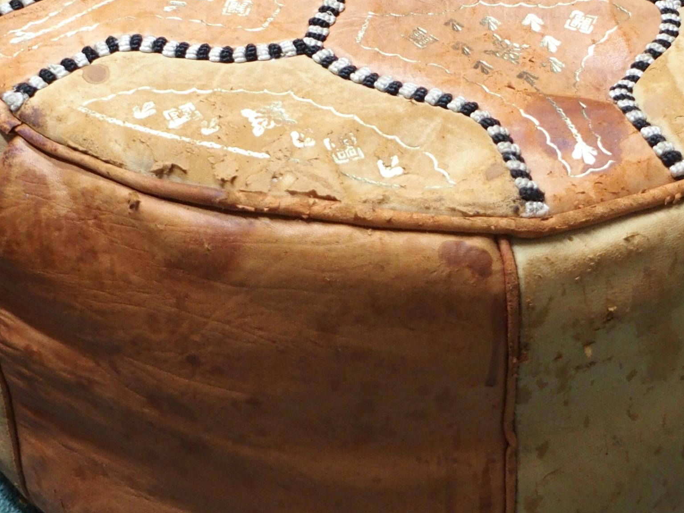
At what distance from the camera does the pouf top panel at 405,10 appear? Measure in m.
Answer:
0.924 m.
